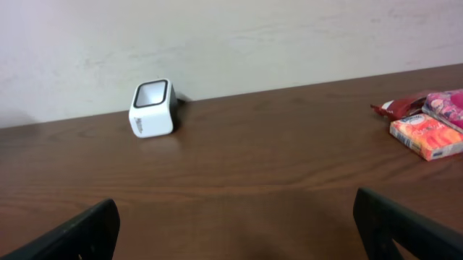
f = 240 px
Question: would 450 mm of forward travel leave the gripper short of the orange packet at (435, 141)
Answer: no

Question: Could you work out how far sideways the hand must move to line up with the orange packet at (435, 141)? Give it in millimeters. Reply in plain English.
Answer: Around 275 mm right.

